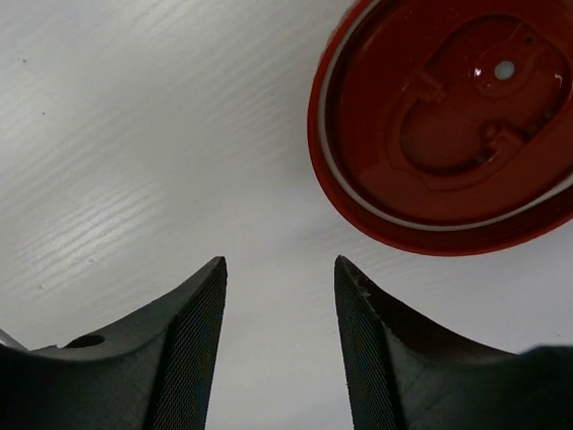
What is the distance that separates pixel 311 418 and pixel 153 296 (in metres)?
0.149

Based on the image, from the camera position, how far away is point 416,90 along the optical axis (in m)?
0.143

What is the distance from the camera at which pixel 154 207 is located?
0.632 feet

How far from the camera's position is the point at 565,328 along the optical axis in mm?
214

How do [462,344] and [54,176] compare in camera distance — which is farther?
[54,176]

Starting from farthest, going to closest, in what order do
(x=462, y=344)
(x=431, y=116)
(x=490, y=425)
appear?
1. (x=431, y=116)
2. (x=462, y=344)
3. (x=490, y=425)

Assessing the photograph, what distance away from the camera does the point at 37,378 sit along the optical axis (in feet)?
0.136

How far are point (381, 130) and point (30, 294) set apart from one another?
22.3 centimetres

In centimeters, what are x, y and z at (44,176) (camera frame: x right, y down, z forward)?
(-11.6, -1.8, 18.8)

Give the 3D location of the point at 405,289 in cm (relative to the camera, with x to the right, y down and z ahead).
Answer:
(6.2, 3.9, 20.8)

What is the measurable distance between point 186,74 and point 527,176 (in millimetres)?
141

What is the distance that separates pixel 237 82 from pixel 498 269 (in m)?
0.152

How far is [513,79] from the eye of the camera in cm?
14.0

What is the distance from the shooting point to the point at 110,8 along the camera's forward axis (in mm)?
143

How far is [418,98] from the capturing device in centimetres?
14.5

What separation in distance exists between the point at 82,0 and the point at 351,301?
14.1cm

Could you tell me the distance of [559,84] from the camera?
5.47 inches

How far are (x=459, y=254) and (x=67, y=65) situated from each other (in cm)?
18.1

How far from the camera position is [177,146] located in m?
0.173

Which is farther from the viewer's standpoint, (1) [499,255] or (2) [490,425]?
(1) [499,255]

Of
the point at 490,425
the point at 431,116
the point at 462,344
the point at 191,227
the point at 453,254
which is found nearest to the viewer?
the point at 490,425

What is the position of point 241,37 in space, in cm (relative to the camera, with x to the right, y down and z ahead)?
(-1.7, -6.5, 14.5)
